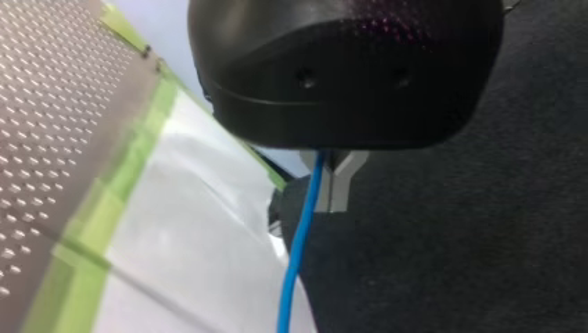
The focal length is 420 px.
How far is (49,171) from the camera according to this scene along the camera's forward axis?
401 millimetres

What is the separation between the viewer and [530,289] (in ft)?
1.756

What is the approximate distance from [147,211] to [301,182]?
1.391 ft

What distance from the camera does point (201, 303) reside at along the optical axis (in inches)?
18.82

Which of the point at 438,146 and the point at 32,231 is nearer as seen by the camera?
the point at 32,231

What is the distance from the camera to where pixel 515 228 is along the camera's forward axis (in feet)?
1.904

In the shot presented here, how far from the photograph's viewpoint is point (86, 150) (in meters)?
0.457

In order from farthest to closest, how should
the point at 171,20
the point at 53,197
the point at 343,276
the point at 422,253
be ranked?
the point at 171,20
the point at 343,276
the point at 422,253
the point at 53,197

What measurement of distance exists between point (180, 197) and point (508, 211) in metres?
0.454

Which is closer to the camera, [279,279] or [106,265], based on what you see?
[106,265]

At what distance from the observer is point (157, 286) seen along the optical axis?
43.3 centimetres

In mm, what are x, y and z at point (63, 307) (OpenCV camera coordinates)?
(-187, 101, 335)

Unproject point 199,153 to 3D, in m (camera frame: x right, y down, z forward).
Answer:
(-0.158, -0.042, 0.669)

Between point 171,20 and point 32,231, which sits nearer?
point 32,231

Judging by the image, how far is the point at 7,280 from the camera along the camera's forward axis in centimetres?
31.0

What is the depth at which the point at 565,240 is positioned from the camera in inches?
20.95

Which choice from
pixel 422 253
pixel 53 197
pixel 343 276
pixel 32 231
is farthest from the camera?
pixel 343 276

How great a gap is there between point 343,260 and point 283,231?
139 mm

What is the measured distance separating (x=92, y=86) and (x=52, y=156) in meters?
0.151

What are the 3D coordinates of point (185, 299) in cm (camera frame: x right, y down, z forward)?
(-12.3, 12.9, 45.8)

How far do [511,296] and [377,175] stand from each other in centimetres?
27.2

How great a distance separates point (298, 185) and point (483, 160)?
358mm

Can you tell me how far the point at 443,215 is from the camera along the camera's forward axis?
0.642 metres
